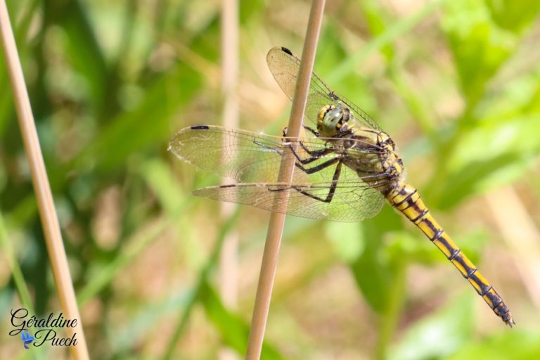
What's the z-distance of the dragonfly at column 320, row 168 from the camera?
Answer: 14.7cm.
